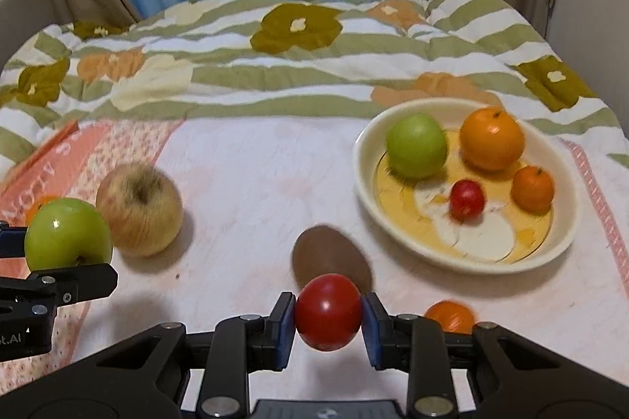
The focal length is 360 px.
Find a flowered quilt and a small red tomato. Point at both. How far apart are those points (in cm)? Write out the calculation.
Flowered quilt: at (243, 55), depth: about 85.8 cm
Small red tomato: at (326, 312), depth: about 12.5 cm
Offset across the image: about 50.2 cm
Depth offset = 85.8 - 12.5 = 73.3 cm
Distance = sqrt(offset across the image^2 + depth offset^2) = sqrt(50.2^2 + 73.3^2) = 88.8 cm
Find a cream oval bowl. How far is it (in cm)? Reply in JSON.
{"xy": [451, 112], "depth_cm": 33.8}
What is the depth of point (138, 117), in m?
0.756
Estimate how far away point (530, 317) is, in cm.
22.6
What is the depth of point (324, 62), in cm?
79.4
